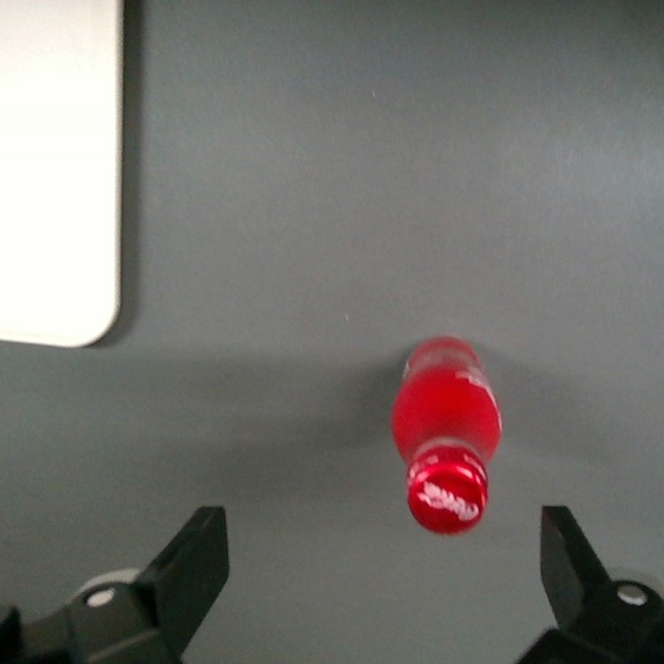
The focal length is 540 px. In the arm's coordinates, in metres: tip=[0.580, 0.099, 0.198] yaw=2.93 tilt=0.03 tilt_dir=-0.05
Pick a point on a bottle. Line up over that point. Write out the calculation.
Bottle: pixel (447, 415)
Spot straight below the gripper: (395, 433)
Offset right in the image ~ 0.022 m
Offset up in the image ~ 0.010 m
Image right, in the arm's axes = (cos(yaw), sin(yaw)) = (cos(2.93), sin(2.93)) = (-0.978, 0.210)
Image up, in the arm's axes = (-sin(yaw), cos(yaw)) = (-0.210, -0.978)
Move = offset right * image right + offset up * image up = 0.022 * (-0.978, 0.210) + 0.010 * (-0.210, -0.978) = (-0.024, -0.005) m
New position = tip + move = (0.580, 0.099) + (-0.024, -0.005) = (0.556, 0.094) m
Length of the move = sqrt((-0.024)**2 + (-0.005)**2) = 0.025 m
Lined up to begin with (within 0.02 m)? 0.025 >= 0.02, so no
